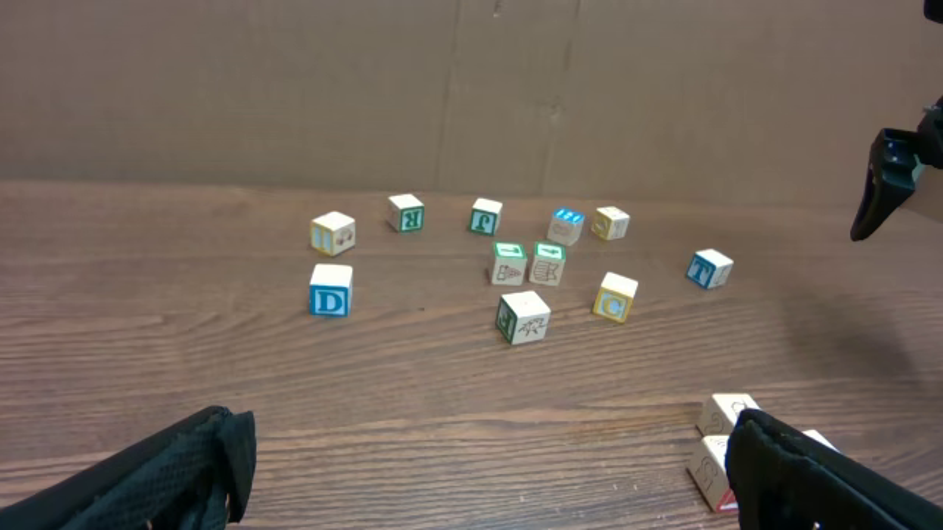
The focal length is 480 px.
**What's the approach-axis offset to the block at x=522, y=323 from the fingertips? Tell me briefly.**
Something like 9.7 in.

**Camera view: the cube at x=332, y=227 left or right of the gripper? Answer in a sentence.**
I'd say left.

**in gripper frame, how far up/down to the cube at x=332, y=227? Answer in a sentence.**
Go 3.6 in down.

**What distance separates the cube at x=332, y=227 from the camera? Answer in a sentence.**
The depth is 17.6 in.

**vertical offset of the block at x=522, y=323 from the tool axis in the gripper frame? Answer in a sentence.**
It's 5.2 in down in the gripper's frame.

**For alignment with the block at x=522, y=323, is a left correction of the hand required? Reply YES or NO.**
NO

